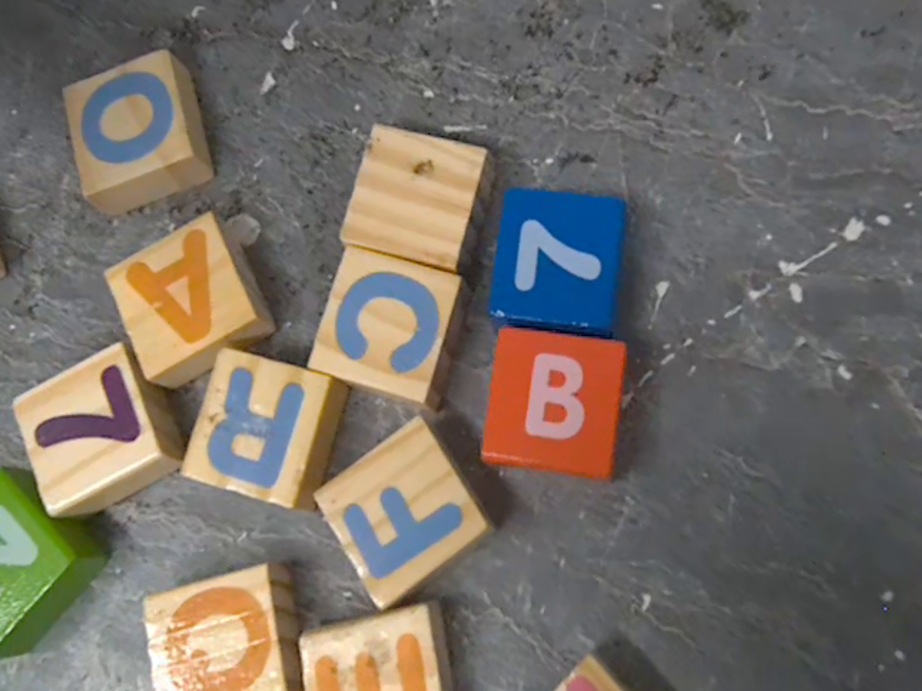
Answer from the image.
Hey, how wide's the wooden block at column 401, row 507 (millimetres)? 30 millimetres
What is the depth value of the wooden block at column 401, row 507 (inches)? 8.5 inches
